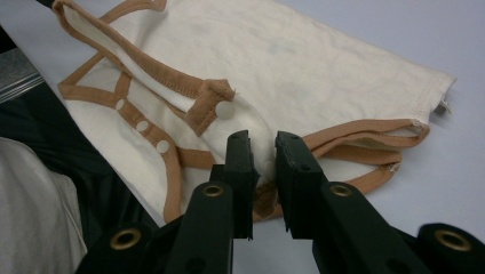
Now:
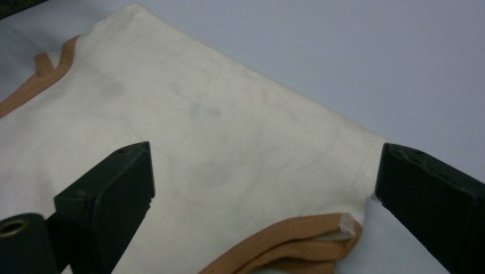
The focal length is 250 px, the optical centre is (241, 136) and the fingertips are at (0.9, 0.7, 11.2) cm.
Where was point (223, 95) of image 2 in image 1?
[296, 39]
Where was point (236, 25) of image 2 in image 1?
out of view
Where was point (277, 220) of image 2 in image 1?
[354, 119]
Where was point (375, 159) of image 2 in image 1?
[437, 84]
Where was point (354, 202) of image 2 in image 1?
[419, 113]
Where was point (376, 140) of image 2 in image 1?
[437, 72]
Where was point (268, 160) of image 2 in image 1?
[340, 84]
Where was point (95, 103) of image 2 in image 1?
[189, 36]
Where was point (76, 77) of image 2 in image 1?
[169, 16]
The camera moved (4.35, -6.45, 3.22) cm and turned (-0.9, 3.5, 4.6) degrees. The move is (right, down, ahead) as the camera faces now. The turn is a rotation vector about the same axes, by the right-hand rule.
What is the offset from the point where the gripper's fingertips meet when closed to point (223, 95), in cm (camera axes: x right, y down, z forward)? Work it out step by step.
Same point in image 1: (296, 39)
Lens distortion: small
With the camera's turn undone = (296, 39) rotated by (0.9, -3.5, -4.6) degrees = (272, 32)
Disparity in y = 32 - 95 = -63 px
Pixels from centre = 32 - 136 = -104 px
Depth = (focal length * move down - pixels from centre * move ahead) / disparity = (250 * (-6.45) - (-104) * 3.22) / (-63) = (-1612.5 - (-334.88)) / (-63) = -1277.62 / (-63) = 20.3 cm
Right of the camera = (x - centre x) * depth / focal length = (223 - 241) * 20.3 / 250 = -1.5 cm
Down from the camera = (y - centre y) * depth / focal length = (95 - 136) * 20.3 / 250 = -3.3 cm
Offset = (right, down, depth) - fingertips = (-1.5, -3.3, 20.3) - (0.9, 0.7, 11.2) = (-2.4, -4.0, 9.1) cm
Would closing now pinch that exact spot? no
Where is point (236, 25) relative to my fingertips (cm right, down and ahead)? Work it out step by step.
Same point in image 1: out of view, so can't triangulate
Estimated depth ≈ 25.9 cm
Right of the camera = (x - centre x) * depth / focal length = (236 - 241) * 25.9 / 250 = -0.5 cm
Down from the camera = (y - centre y) * depth / focal length = (25 - 136) * 25.9 / 250 = -11.5 cm
Offset = (right, down, depth) - fingertips = (-0.5, -11.5, 25.9) - (0.9, 0.7, 11.2) = (-1.4, -12.2, 14.7) cm
Would closing now pinch that exact spot? no
